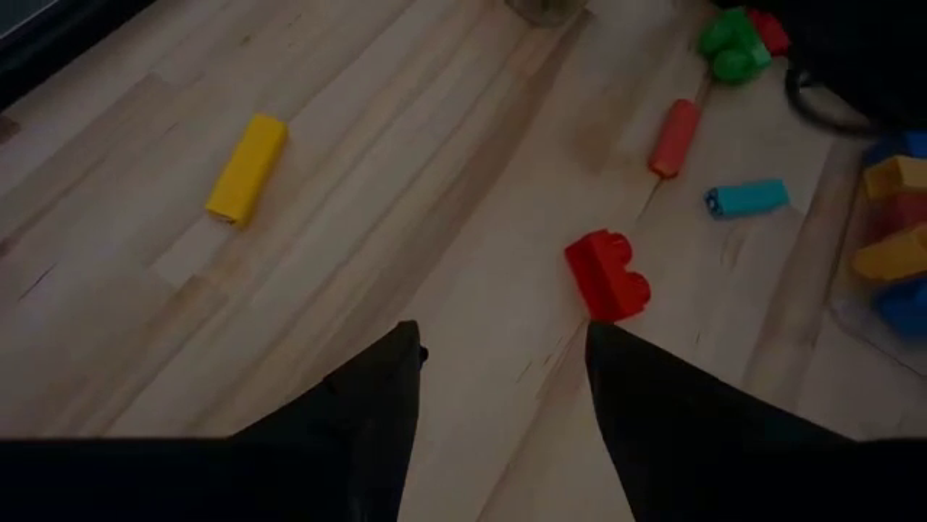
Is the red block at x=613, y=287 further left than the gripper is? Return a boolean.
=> false
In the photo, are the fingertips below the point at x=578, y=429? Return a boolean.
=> False.
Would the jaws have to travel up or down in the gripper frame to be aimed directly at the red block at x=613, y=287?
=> Move down.
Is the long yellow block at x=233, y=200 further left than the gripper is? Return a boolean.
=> true
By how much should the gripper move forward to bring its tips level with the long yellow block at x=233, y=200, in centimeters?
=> 19.2 centimeters in the pointing direction.
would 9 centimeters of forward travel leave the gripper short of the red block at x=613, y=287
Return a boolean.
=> true
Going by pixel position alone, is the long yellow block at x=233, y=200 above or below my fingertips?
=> The long yellow block at x=233, y=200 appears above the fingertips in the photo.
